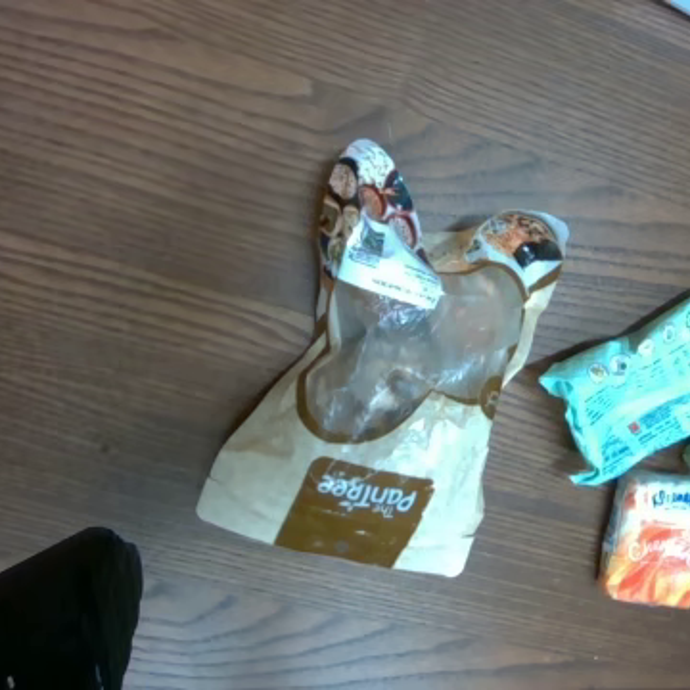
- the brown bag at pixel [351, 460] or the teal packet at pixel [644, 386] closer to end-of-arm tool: the brown bag
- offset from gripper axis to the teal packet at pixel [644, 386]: 12.3 cm to the right, then 10.3 cm down
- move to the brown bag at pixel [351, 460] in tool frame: 3.8 cm to the left, then 11.7 cm down, then 18.5 cm forward
